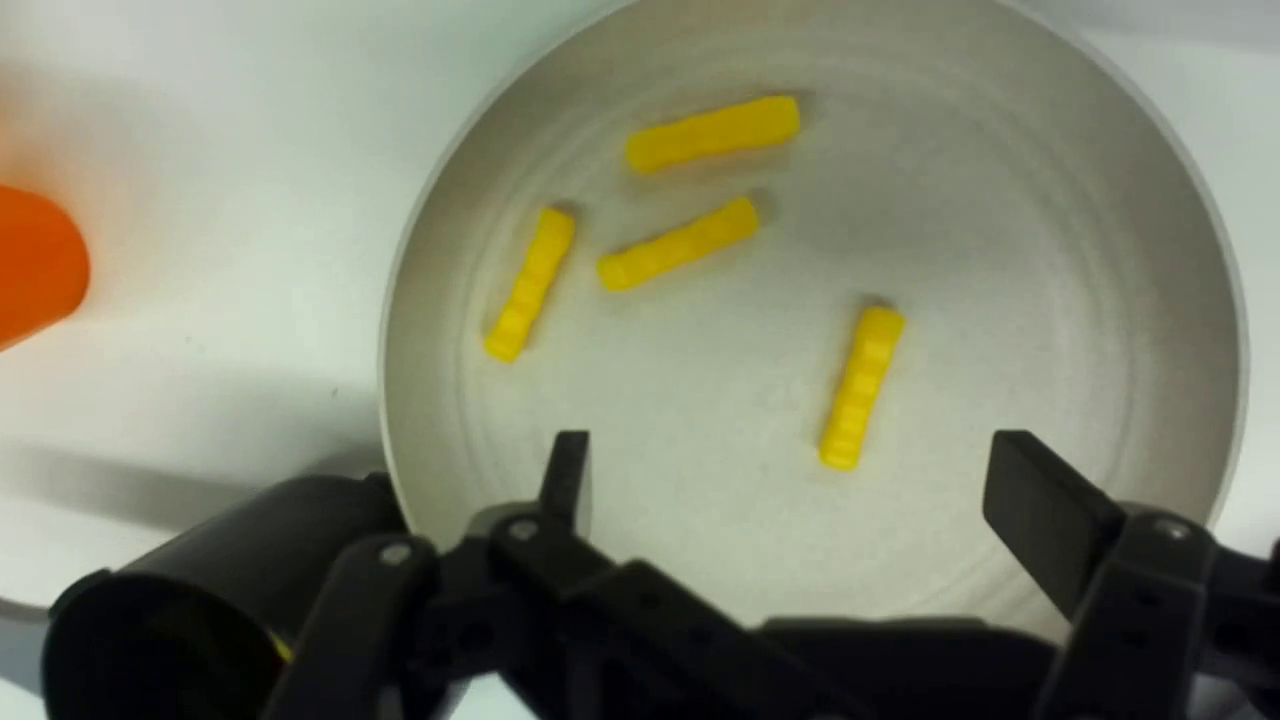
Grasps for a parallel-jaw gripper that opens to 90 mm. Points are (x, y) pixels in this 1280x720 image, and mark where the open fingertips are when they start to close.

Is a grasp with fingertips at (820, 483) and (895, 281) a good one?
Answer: Yes

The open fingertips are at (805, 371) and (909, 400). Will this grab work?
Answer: Yes

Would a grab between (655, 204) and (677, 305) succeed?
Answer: Yes

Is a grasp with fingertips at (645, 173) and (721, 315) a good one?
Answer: No

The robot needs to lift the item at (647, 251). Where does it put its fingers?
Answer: [[658, 199], [699, 294]]

